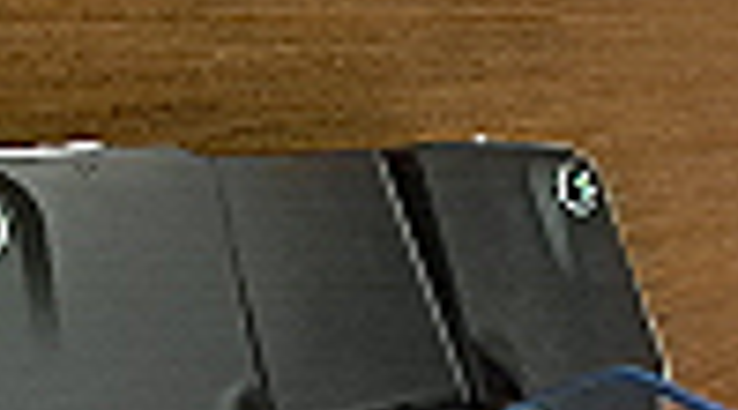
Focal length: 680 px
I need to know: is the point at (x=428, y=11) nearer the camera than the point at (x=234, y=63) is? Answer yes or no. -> no
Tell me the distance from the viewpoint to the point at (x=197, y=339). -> 47.1 cm
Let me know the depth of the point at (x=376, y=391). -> 54.3 cm
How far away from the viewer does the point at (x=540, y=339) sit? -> 60.6 cm
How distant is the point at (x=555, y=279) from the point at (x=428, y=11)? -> 41.9 cm
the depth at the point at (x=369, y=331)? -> 56.5 cm
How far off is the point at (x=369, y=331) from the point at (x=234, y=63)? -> 35.4 cm
